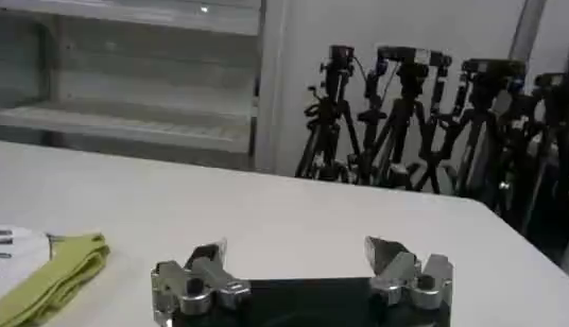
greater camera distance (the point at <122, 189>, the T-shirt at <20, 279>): the point at <122, 189>
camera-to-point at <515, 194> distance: 119.6 centimetres
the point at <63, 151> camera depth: 68.6 centimetres
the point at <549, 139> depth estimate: 118.5 centimetres
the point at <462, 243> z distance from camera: 49.3 centimetres
